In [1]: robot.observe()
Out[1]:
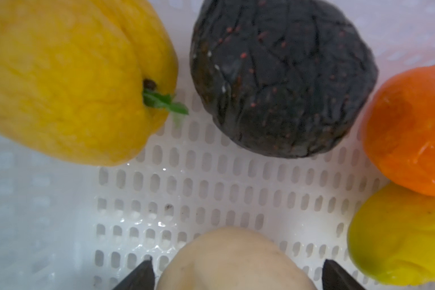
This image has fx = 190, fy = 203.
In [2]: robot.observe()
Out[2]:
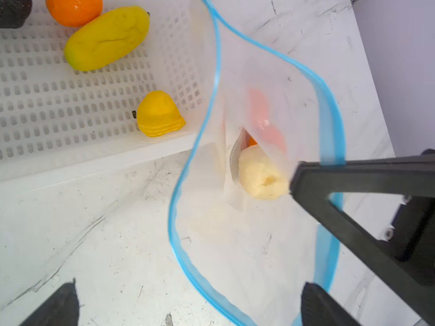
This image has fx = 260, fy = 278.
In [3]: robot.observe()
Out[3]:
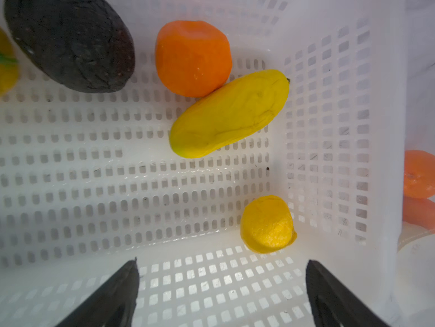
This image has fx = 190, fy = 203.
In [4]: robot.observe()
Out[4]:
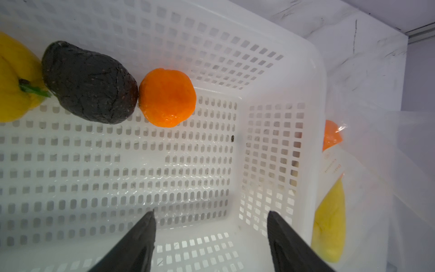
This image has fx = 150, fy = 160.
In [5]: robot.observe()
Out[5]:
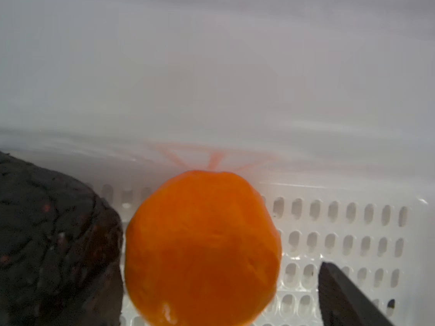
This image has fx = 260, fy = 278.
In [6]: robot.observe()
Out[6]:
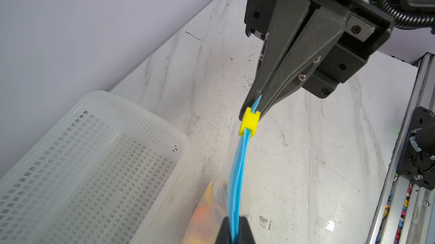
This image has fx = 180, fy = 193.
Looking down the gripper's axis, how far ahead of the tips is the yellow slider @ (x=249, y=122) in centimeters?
3.1
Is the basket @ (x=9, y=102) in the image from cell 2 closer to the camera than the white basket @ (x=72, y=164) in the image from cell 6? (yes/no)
Yes
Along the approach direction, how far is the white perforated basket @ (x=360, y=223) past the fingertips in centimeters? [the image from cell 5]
3.9
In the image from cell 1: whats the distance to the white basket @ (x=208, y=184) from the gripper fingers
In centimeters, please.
4.9
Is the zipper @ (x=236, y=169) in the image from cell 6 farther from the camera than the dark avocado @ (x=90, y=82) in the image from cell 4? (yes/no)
No
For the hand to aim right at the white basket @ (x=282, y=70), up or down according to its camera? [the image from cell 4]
up
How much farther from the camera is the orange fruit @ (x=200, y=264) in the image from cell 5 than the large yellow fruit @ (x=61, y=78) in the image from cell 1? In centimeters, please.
3.9
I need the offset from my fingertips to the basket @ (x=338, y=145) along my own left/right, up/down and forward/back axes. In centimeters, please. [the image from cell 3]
right by 10.0 / up by 3.0 / forward by 8.9
